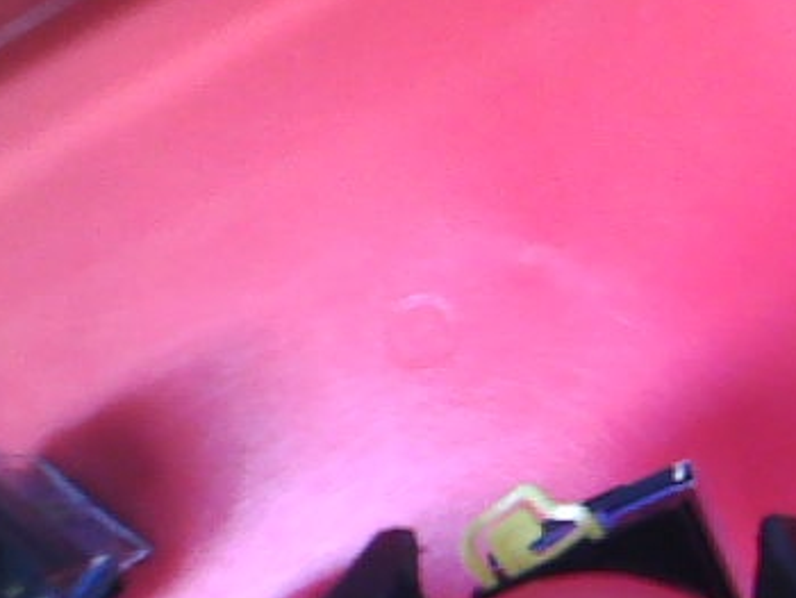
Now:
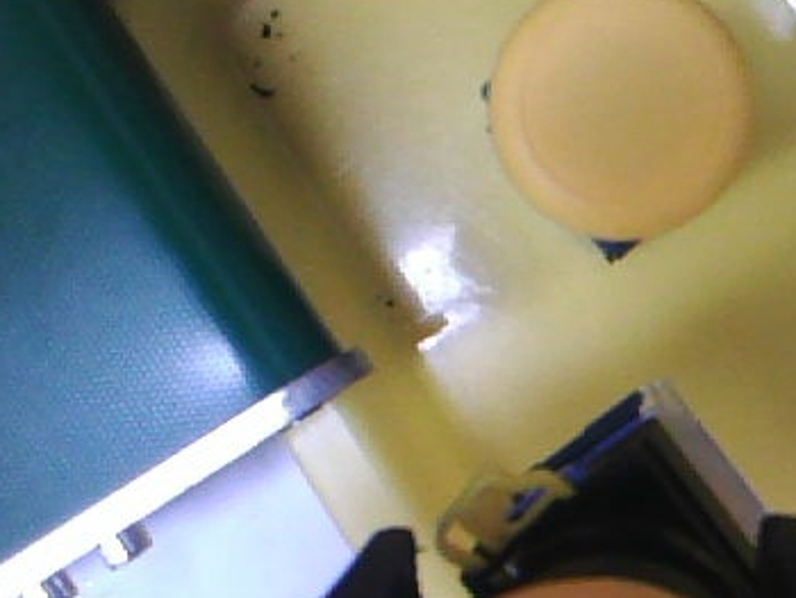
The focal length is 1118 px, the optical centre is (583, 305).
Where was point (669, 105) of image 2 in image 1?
out of view
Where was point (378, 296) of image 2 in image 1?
out of view
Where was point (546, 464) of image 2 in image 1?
moved
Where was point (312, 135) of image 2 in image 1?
out of view
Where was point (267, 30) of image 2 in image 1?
out of view
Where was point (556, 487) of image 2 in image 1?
moved
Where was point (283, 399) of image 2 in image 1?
out of view
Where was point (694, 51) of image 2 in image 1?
out of view
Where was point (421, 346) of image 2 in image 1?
out of view
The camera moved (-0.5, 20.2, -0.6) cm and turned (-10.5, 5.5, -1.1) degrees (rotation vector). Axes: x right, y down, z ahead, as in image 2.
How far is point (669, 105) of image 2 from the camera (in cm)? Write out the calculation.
Match in image 1: out of view, so can't triangulate
Depth by eye ≈ 16.5 cm
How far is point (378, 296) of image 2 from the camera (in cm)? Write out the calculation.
Match in image 1: out of view, so can't triangulate
Depth by eye ≈ 23.7 cm
